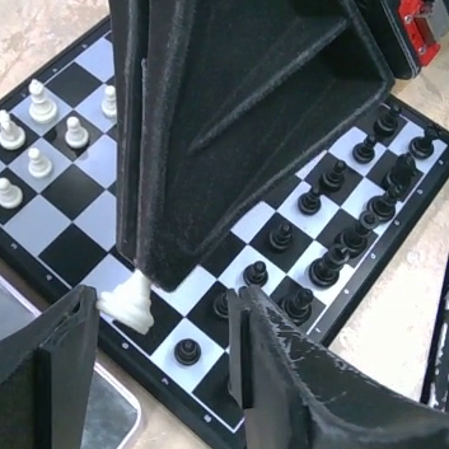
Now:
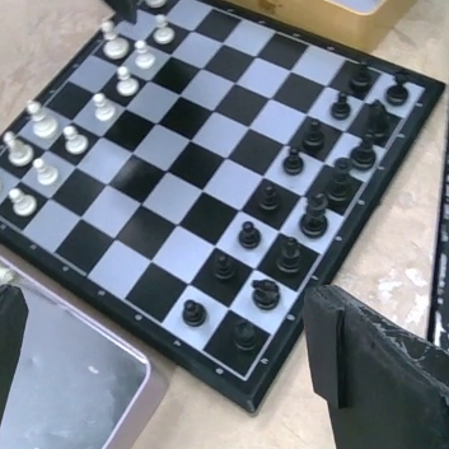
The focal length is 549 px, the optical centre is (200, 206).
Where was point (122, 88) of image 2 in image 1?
hidden
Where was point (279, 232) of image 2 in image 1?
[286, 274]
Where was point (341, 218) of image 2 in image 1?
[352, 270]
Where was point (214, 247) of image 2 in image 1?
[215, 280]
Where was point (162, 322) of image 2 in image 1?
[150, 355]
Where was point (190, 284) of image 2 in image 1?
[185, 317]
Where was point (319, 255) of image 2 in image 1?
[325, 306]
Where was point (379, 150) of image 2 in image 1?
[398, 204]
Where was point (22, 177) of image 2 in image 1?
[9, 163]
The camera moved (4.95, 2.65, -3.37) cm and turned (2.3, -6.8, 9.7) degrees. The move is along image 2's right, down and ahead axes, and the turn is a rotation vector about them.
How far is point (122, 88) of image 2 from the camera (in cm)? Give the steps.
In image 1: hidden, so can't triangulate
Depth by eye ≈ 44.3 cm
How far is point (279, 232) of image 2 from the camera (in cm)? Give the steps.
In image 1: (286, 274)
Lens distortion: small
With the camera's turn undone = (286, 274) rotated by (-2.3, 6.8, -9.7) degrees = (367, 277)
Disparity in x = 367 − 279 = 88 px
Pixels from centre = 367 − 200 = 167 px
Depth = (focal length × move right − pixels from centre × move ahead) ÷ disparity = (549 × 4.95 − 167 × (-3.37)) ÷ 88 = (2717.55 − (-562.79)) ÷ 88 = 3280.34 ÷ 88 = 37.3 cm
